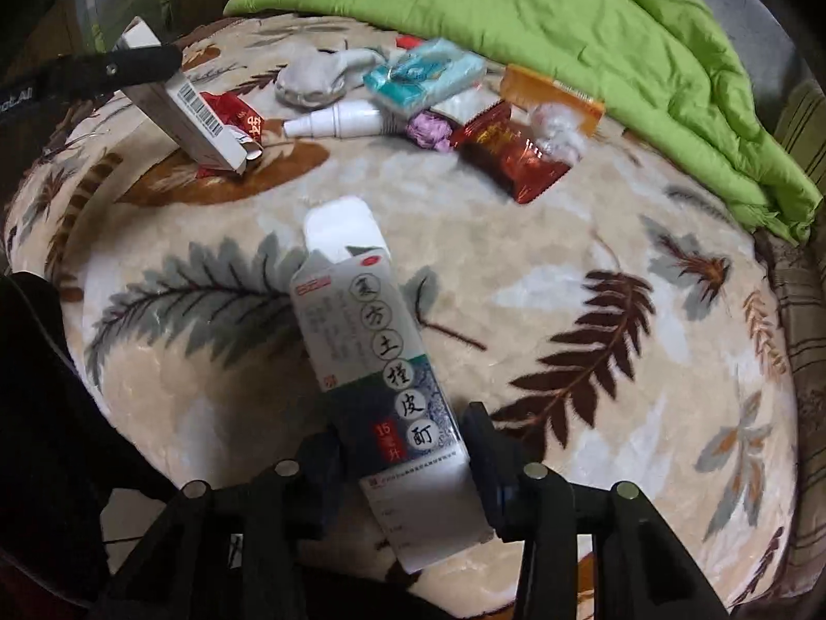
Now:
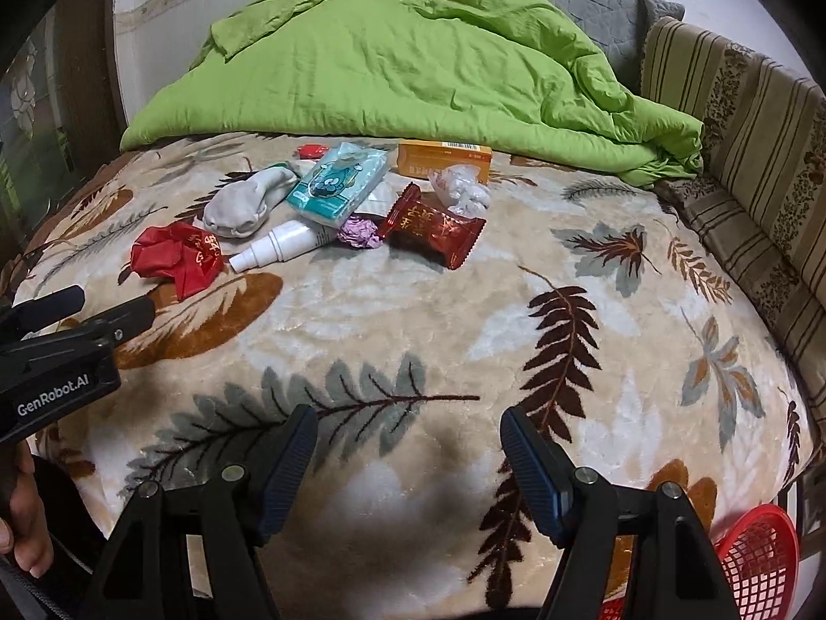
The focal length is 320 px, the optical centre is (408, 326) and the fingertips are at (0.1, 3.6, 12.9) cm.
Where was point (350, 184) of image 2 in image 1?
[434, 77]
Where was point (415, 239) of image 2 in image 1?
[488, 158]
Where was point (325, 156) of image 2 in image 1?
[419, 46]
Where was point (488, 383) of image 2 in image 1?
[504, 336]
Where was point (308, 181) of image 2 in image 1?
[391, 65]
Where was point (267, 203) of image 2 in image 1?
[346, 80]
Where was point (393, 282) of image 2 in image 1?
[447, 191]
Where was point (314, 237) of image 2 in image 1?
[380, 123]
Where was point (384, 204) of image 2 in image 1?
[466, 112]
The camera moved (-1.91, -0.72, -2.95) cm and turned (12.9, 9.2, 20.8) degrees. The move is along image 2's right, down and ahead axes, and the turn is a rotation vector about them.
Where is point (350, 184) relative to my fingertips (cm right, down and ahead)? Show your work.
Same point in image 1: (434, 77)
Lens distortion: too large to triangulate
Depth ~ 21.8 cm
Right of the camera ~ -4.3 cm
Down from the camera ~ -10.5 cm
From the fingertips = (right, down, depth) - fingertips = (-4.3, -10.5, 21.8) - (0.1, 3.6, 12.9) = (-4.4, -14.1, 8.9) cm
If I closed now, would that point be between the fingertips? no
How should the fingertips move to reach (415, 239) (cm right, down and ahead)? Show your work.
Same point in image 1: (488, 158)
Lens distortion: large, but it has little effect on this depth
Without the rotation = (488, 158) rotated by (-12.9, -9.2, -20.8) degrees = (386, 235)
Parallax in x = 386 - 415 = -29 px
Pixels from centre = 386 - 408 = -22 px
Depth = (focal length * move right - pixels from centre * move ahead) / parallax = (320 * (-1.91) - (-22) * (-2.95)) / (-29) = (-611.2 - 64.9) / (-29) = -676.1 / (-29) = 23.3 cm
Right of the camera ~ 0.5 cm
Down from the camera ~ -6.5 cm
From the fingertips = (right, down, depth) - fingertips = (0.5, -6.5, 23.3) - (0.1, 3.6, 12.9) = (0.4, -10.1, 10.4) cm
If I closed now, would that point be between the fingertips? no
